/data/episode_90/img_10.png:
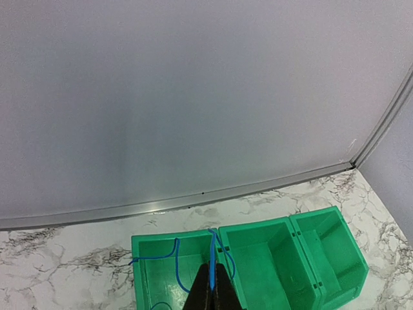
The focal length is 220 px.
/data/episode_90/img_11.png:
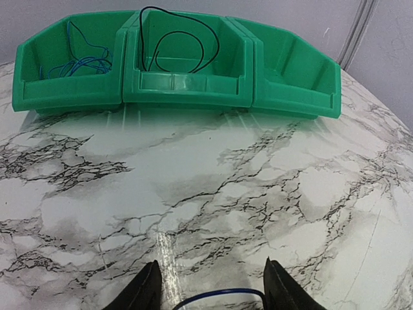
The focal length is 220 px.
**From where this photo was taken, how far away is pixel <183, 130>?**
Around 8.0 in.

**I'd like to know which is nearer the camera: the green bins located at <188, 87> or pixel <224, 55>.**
The green bins located at <188, 87>.

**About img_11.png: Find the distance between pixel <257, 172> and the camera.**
Around 7.2 in.

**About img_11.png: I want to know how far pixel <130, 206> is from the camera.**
Around 5.6 in.

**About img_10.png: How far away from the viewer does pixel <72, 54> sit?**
Around 7.0 in.

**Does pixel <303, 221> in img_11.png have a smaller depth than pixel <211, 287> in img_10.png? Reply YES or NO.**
NO.

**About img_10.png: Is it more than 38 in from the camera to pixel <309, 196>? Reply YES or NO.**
NO.

